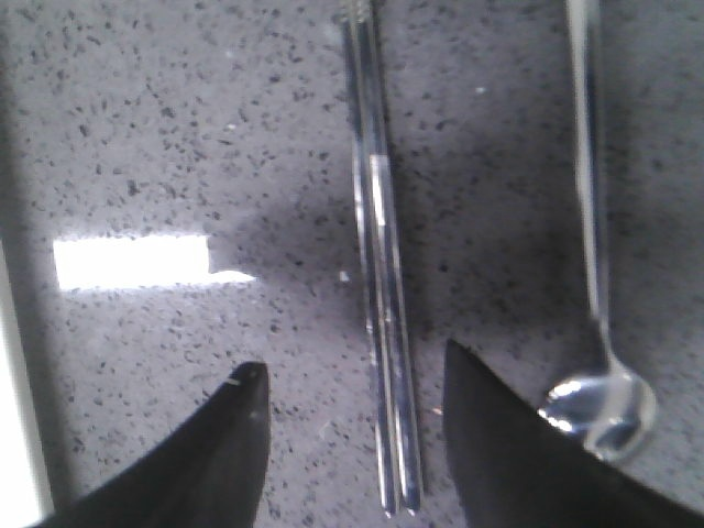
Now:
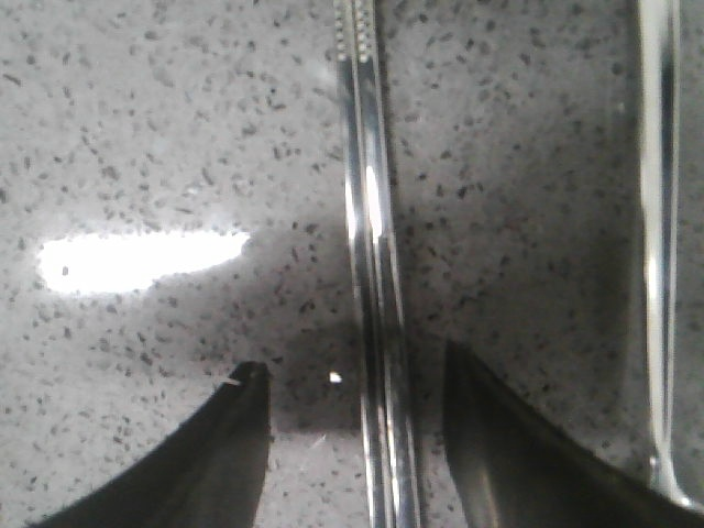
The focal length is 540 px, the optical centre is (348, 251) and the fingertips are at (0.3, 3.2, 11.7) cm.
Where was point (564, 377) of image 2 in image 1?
[524, 274]
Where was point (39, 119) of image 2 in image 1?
[113, 70]
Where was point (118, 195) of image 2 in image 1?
[174, 130]
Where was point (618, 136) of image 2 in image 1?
[558, 80]
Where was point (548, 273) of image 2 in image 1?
[507, 190]
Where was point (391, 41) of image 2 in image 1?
[381, 8]
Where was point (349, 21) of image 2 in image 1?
out of view
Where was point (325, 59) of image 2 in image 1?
[332, 22]
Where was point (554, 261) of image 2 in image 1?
[512, 180]
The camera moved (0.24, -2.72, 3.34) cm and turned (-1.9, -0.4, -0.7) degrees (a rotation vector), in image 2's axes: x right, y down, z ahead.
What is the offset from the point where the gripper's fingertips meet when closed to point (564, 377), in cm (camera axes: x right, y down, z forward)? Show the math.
Same point in image 1: (524, 274)
Lens distortion: small
Corrected for the turn = (524, 274) rotated by (1.9, 0.4, 0.7) degrees = (528, 258)
Parallax in y = 258 − 377 = -119 px
Pixels from centre = 258 − 251 = 7 px
Depth = (focal length × move down − pixels from centre × move ahead) ÷ parallax = (540 × (-2.72) − 7 × 3.34) ÷ (-119) = (-1468.8 − 23.38) ÷ (-119) = -1492.18 ÷ (-119) = 12.5 cm
Right of the camera = (x − centre x) × depth ÷ focal length = (564 − 348) × 12.5 ÷ 540 = 5.0 cm
Down from the camera = (y − centre y) × depth ÷ focal length = (377 − 251) × 12.5 ÷ 540 = 2.9 cm
From the fingertips = (right, down, depth) − fingertips = (5.0, 2.9, 12.5) − (0.3, 3.2, 11.7) = (4.7, -0.3, 0.8) cm
Between the fingers? maybe
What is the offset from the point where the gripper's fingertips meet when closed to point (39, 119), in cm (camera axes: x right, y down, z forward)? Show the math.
Same point in image 1: (113, 70)
Lens distortion: small
Corrected for the turn = (113, 70) rotated by (1.9, 0.4, 0.7) degrees = (117, 48)
Parallax in x = 117 − 39 = 78 px
Pixels from centre = 117 − 348 = -231 px
Depth = (focal length × move right − pixels from centre × move ahead) ÷ parallax = (540 × 0.24 − (-231) × 3.34) ÷ 78 = (129.6 − (-771.54)) ÷ 78 = 901.14 ÷ 78 = 11.6 cm
Right of the camera = (x − centre x) × depth ÷ focal length = (39 − 348) × 11.6 ÷ 540 = -6.6 cm
Down from the camera = (y − centre y) × depth ÷ focal length = (119 − 251) × 11.6 ÷ 540 = -2.8 cm
From the fingertips = (right, down, depth) − fingertips = (-6.6, -2.8, 11.6) − (0.3, 3.2, 11.7) = (-6.9, -6.0, -0.1) cm
Between the fingers? no
